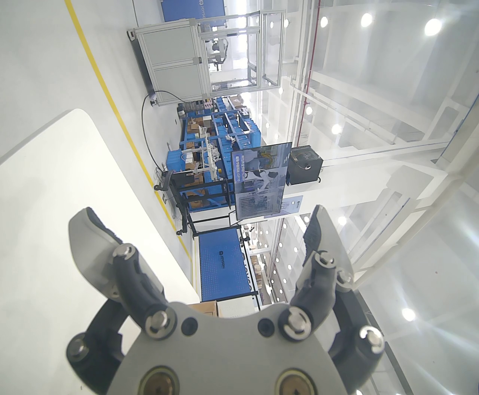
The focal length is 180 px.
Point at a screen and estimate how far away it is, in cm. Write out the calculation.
Pixel: (259, 184)
Edges: (233, 184), (285, 180)
Apparent size = sqrt((285 - 233)^2 + (184 - 180)^2) = 52 px
Real size ≈ 85.9 cm
Distance from the camera = focal length * real size / apparent size = 180 * 85.9 / 52 = 297.3 cm
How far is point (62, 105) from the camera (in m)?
1.01
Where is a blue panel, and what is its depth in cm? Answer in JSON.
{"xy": [224, 262], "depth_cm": 373.8}
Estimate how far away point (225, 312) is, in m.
3.06
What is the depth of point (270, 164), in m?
2.66
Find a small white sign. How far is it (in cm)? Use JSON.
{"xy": [295, 203], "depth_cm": 395.6}
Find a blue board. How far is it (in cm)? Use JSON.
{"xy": [192, 9], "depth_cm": 296.4}
